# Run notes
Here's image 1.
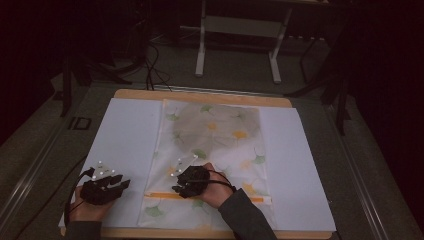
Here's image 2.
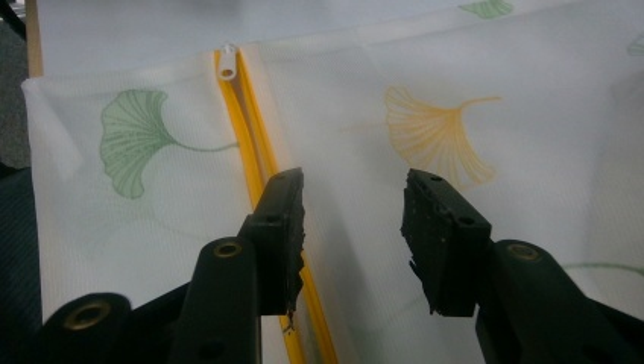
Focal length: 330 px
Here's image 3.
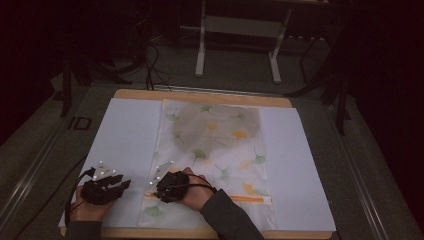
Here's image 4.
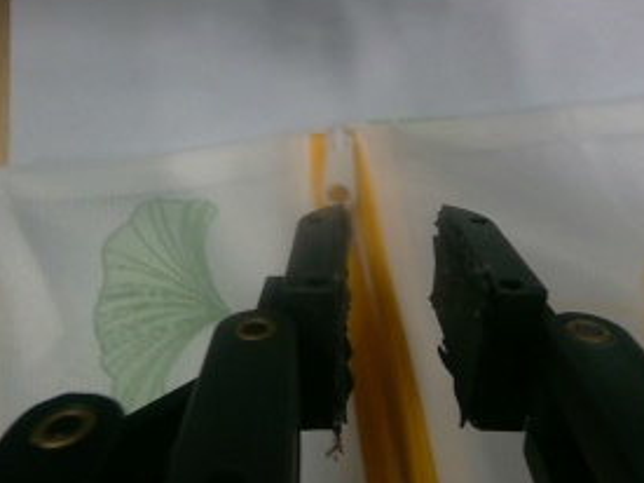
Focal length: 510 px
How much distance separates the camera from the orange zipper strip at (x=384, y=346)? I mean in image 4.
10.6 cm
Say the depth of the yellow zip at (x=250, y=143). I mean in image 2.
15.5 cm
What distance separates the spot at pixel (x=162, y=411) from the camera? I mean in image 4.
6.3 cm
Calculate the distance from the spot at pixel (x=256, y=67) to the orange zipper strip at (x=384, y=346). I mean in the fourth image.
9.4 cm
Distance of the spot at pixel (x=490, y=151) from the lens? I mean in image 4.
13.1 cm
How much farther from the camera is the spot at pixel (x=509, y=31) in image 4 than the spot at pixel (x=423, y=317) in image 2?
2.0 cm
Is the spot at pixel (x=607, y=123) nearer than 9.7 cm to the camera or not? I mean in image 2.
no
